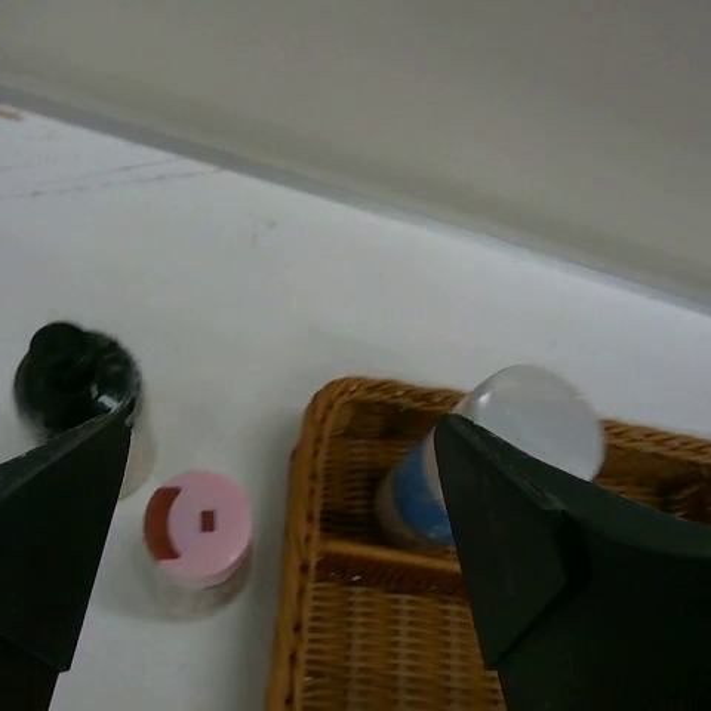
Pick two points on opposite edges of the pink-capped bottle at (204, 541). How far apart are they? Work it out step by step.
Actual span ≈ 4.3 cm
Edge pixels: (150, 552), (250, 533)
Apparent span = √((250 − 150)² + (552 − 533)²) = 102 px
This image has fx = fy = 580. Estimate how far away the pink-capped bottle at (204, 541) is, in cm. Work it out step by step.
Depth = focal length × actual span ÷ apparent span = 580 × 4.3 ÷ 102 = 24.5 cm
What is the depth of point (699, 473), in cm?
37.4
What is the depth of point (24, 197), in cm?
45.0
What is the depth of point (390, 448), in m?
0.39
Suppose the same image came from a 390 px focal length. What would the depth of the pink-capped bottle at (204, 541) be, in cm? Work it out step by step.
Depth = focal length × actual span ÷ apparent span = 390 × 4.3 ÷ 102 = 16.4 cm
